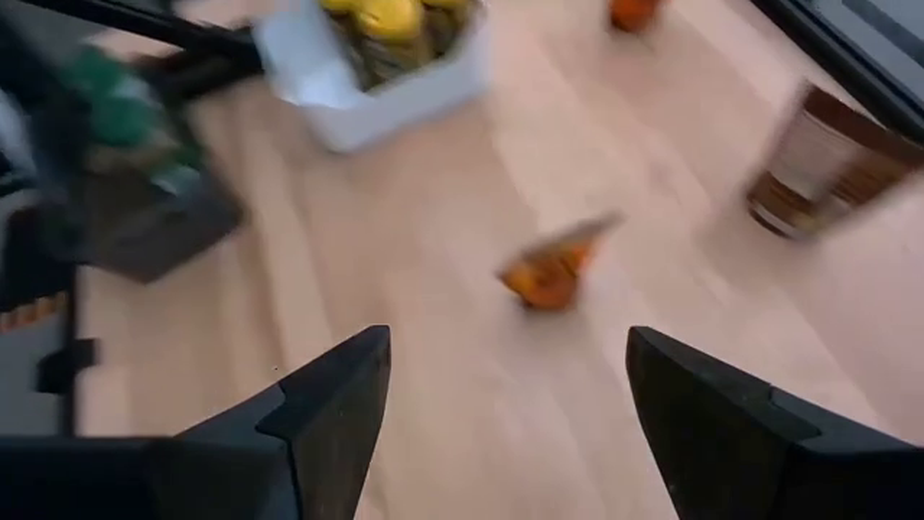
1. Suppose the orange packet located at (540, 275) is moved to where the brown packet located at (842, 159) now sits. Which way does it go in the image, right or left?
right
2. Moving from the green lid located at (123, 120) to the orange packet located at (540, 275), does the horizontal pixel coordinate increase?
yes
3. Suppose the camera faces due south. Is the green lid located at (123, 120) on the west or east side of the brown packet located at (842, 159)?
east
